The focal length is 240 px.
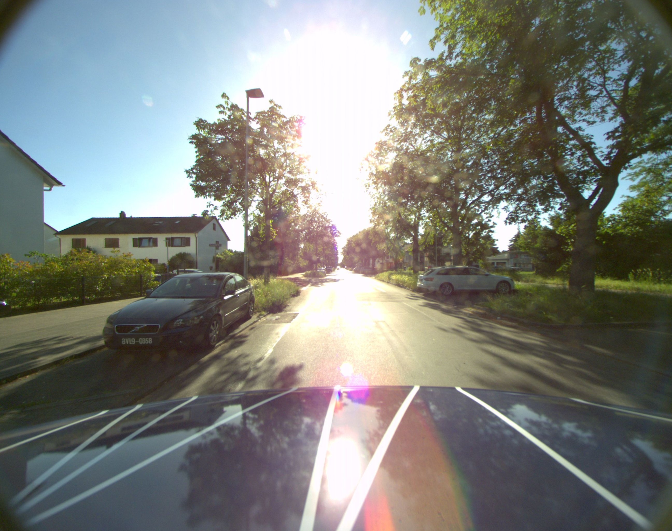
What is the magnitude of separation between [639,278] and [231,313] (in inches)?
815

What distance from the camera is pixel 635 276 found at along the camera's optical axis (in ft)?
43.1

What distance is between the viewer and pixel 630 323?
5904mm

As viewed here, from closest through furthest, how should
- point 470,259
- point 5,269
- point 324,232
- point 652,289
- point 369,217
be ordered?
point 5,269 < point 652,289 < point 369,217 < point 470,259 < point 324,232

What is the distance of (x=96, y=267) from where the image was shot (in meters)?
9.42

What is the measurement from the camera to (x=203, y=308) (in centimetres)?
476

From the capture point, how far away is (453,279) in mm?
11975

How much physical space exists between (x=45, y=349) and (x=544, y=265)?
90.1 ft

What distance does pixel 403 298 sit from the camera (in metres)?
12.2

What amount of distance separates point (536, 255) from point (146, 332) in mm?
25845

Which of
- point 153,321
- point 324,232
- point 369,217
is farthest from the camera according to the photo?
point 324,232

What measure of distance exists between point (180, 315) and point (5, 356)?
10.9 ft

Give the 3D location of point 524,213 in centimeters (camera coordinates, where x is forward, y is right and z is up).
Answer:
(1029, 816, 238)

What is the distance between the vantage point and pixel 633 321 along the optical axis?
233 inches

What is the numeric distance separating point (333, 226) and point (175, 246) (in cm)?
2238

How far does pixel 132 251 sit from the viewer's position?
101 feet

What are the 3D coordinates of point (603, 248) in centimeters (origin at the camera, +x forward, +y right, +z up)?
(1465, 1653, 121)

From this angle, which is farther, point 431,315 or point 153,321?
point 431,315

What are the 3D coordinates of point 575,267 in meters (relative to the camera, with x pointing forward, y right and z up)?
(7.36, 7.43, 0.00)

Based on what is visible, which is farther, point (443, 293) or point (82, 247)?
point (82, 247)

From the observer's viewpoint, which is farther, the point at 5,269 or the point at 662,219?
the point at 662,219

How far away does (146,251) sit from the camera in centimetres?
3083

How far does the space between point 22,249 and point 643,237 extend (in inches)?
1280
